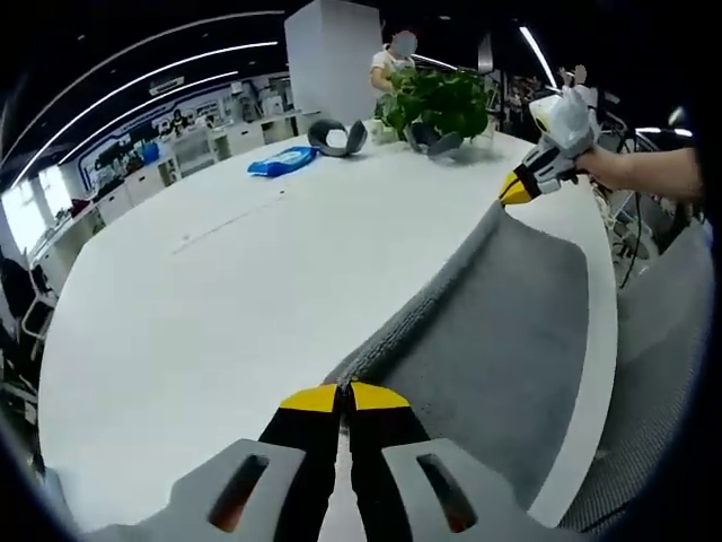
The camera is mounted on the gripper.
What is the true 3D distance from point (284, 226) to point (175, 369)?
roughly 24.0 cm
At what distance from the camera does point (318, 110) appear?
roughly 275.6 cm
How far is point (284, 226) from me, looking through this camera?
roughly 33.1 cm
